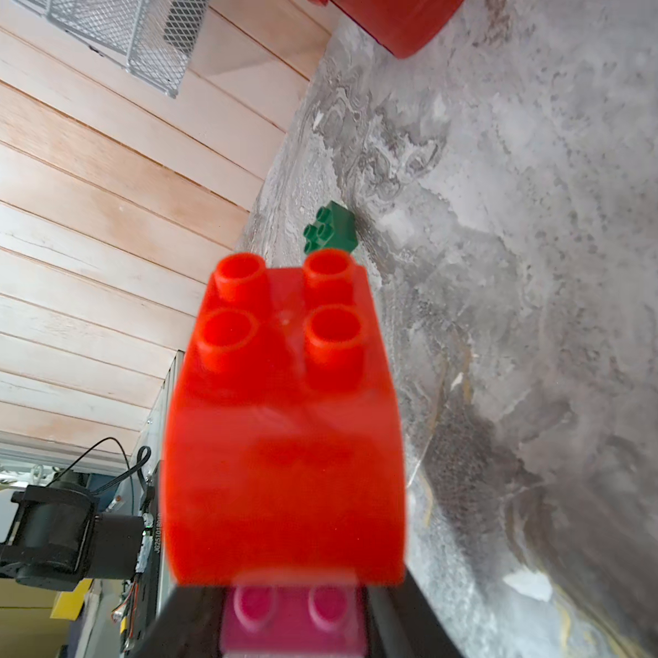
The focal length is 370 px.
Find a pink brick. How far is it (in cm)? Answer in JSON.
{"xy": [292, 626], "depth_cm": 6.4}
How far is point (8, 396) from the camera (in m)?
0.65
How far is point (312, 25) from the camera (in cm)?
45.6
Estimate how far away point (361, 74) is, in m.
0.32
